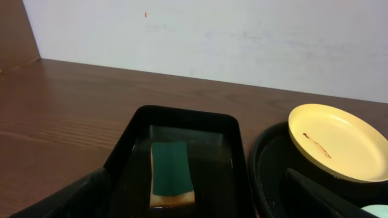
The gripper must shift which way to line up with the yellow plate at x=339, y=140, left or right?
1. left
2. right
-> 2
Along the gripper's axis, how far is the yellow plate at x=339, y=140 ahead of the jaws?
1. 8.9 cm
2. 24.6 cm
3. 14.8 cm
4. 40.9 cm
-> 2
